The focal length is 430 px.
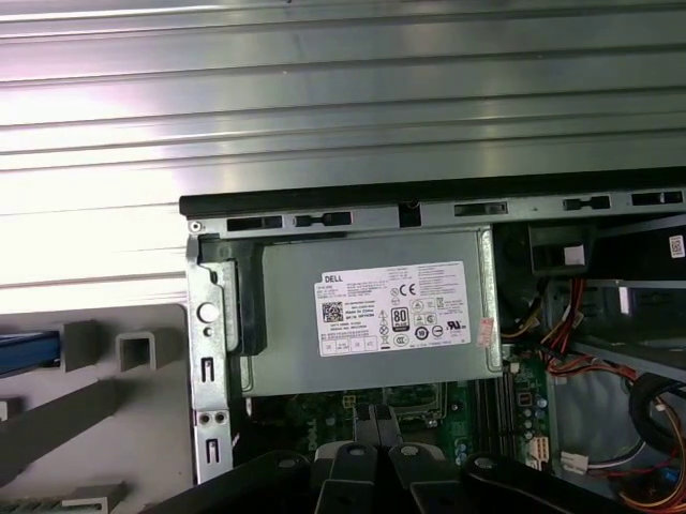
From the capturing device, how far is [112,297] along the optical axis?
0.369 meters

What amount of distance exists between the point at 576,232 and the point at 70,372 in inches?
15.59

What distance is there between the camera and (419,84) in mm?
385

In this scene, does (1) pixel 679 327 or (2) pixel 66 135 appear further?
(2) pixel 66 135

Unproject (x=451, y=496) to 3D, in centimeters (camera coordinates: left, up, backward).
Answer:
(-2.1, -4.6, -8.3)

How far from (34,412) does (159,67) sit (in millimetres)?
295

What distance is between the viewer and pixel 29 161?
1.220 feet

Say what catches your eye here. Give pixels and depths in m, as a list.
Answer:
- grey fixture [119,411]: 0.359 m

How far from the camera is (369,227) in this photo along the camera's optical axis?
208mm

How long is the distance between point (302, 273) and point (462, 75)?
10.96 inches

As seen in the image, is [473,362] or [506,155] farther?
[506,155]

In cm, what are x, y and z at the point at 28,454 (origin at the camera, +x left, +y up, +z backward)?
(18.8, -11.5, -25.0)

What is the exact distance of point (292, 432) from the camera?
35.0 cm

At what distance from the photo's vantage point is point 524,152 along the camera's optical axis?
15.15 inches

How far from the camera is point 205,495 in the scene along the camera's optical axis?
86 mm

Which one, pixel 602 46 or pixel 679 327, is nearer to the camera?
pixel 679 327

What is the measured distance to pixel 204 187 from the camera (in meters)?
0.375

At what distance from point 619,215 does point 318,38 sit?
0.296 m
